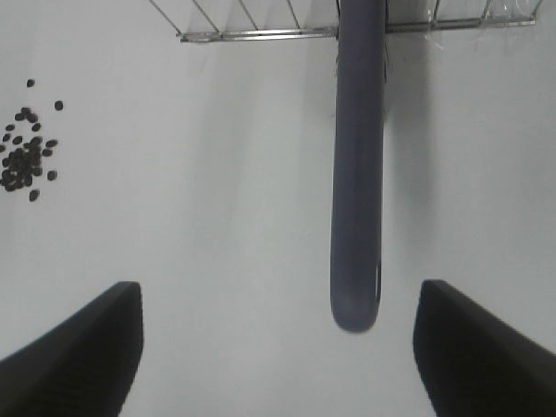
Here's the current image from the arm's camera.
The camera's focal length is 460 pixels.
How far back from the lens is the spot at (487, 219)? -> Close to 36.1 centimeters.
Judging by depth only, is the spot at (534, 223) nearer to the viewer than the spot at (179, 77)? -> yes
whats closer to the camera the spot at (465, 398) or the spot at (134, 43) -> It looks like the spot at (465, 398) is nearer.
